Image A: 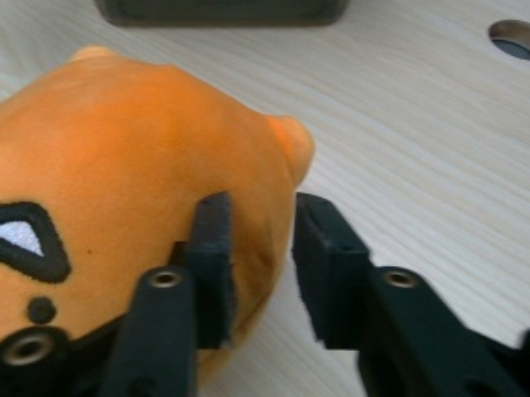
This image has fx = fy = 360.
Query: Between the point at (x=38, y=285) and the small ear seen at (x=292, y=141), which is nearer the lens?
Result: the point at (x=38, y=285)
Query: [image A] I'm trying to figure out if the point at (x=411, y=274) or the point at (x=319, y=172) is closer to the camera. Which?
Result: the point at (x=411, y=274)
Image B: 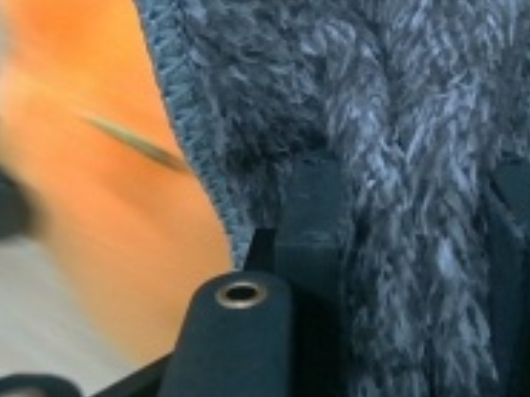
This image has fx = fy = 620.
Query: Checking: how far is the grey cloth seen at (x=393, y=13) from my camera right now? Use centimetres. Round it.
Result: 10 cm
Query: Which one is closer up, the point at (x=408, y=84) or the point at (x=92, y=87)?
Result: the point at (x=408, y=84)
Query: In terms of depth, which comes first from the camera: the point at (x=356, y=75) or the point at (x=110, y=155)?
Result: the point at (x=356, y=75)
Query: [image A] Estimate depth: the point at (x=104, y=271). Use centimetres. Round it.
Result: 8 cm
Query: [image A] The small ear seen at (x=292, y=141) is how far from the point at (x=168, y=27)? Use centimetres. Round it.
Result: 19 cm
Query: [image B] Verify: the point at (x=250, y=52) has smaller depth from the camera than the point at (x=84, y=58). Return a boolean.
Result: true
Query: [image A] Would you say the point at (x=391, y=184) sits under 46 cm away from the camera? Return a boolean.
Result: true
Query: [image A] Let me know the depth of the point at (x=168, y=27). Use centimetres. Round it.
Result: 27 cm
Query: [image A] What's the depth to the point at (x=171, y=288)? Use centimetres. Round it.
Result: 6 cm
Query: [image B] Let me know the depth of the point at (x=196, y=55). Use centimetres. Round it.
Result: 9 cm
